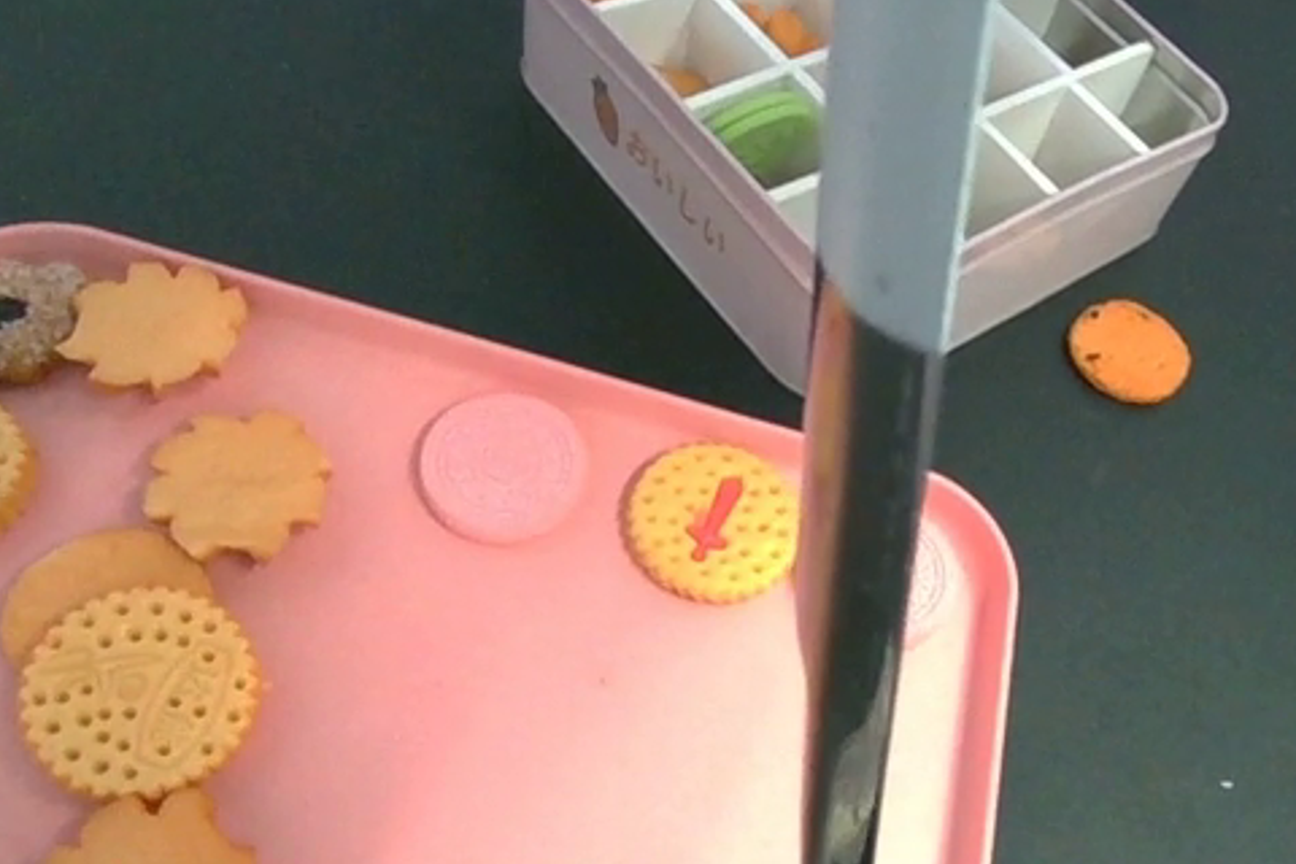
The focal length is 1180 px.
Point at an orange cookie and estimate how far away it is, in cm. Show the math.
Position in the image: (1127, 346)
Opposite edges: (1079, 319), (1182, 388)
Size in the image = √((1182 − 1079)² + (388 − 319)²) = 124 px
Physical size ≈ 4.1 cm
Depth = focal length × physical size ÷ size in the image = 1180 × 4.1 ÷ 124 = 39.0 cm
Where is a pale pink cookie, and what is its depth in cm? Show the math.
Position in the image: (506, 454)
Opposite edges: (417, 468), (584, 468)
Size in the image = 584 − 417 = 167 px
Physical size ≈ 4.3 cm
Depth = focal length × physical size ÷ size in the image = 1180 × 4.3 ÷ 167 = 30.4 cm
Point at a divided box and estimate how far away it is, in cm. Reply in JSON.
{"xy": [697, 31], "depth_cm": 38.1}
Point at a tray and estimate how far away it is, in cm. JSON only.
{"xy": [506, 787], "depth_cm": 27.5}
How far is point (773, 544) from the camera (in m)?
0.319
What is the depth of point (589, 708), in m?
0.290
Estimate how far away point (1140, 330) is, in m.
0.402
